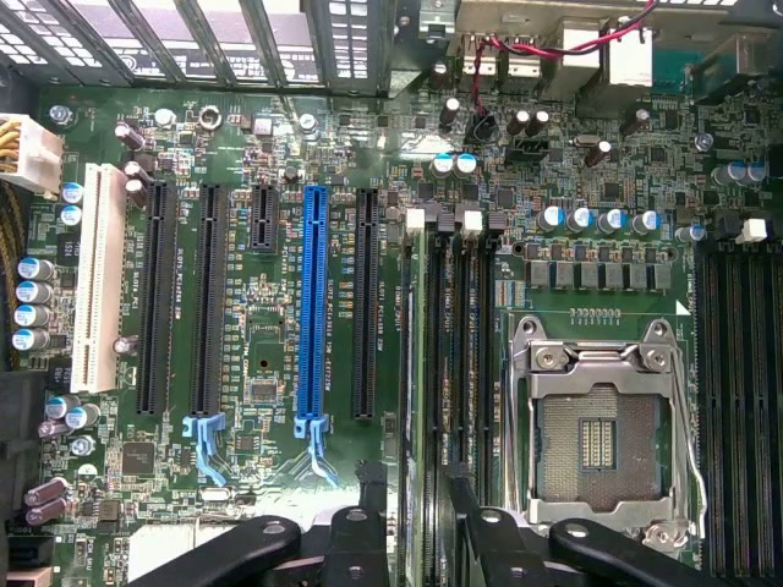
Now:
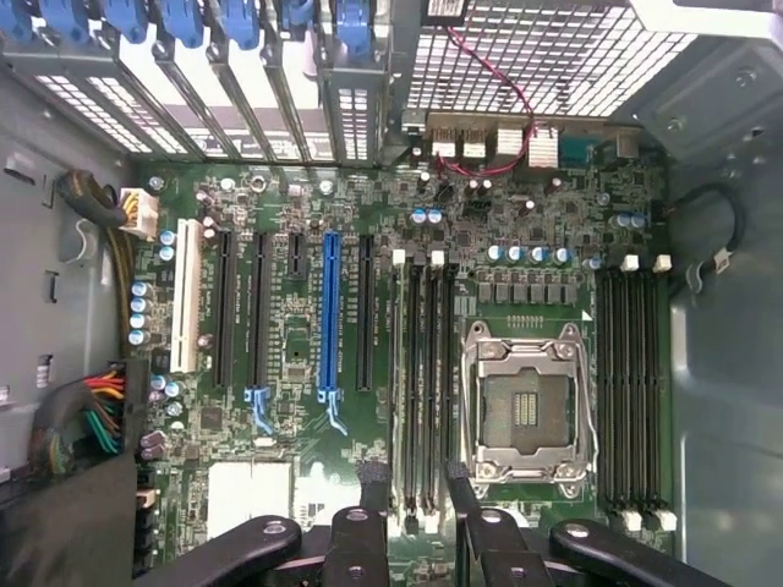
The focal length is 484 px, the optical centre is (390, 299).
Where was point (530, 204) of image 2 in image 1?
[605, 146]
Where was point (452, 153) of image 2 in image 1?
[492, 70]
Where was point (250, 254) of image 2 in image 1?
[196, 219]
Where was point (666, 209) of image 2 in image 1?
out of view
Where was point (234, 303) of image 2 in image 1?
[173, 290]
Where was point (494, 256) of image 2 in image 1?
[553, 221]
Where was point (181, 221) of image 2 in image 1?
[91, 167]
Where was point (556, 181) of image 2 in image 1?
[641, 114]
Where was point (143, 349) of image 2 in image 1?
[39, 356]
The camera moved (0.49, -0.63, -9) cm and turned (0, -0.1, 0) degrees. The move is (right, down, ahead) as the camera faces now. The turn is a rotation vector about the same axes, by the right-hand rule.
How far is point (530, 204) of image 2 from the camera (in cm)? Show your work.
In image 1: (605, 146)
Lens distortion: small
With the camera's turn undone = (605, 146) rotated by (0, 0.1, 0) degrees = (606, 146)
Disparity in x = 606 - 530 = 76 px
Pixels from centre = 606 - 390 = 216 px
Depth = (focal length * move right - pixels from centre * move ahead) / disparity = (484 * 0.49 - 216 * (-9)) / 76 = (237.16 - (-1944)) / 76 = 2181.16 / 76 = 28.7 cm
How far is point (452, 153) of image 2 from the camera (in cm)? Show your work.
In image 1: (492, 70)
Lens distortion: small
With the camera's turn undone = (492, 70) rotated by (0, 0.1, 0) degrees = (493, 70)
Disparity in y = 70 - 153 = -83 px
Pixels from centre = 70 - 299 = -229 px
Depth = (focal length * move down - pixels from centre * move ahead) / disparity = (484 * (-0.63) - (-229) * (-9)) / (-83) = (-304.92 - 2061) / (-83) = -2365.92 / (-83) = 28.5 cm
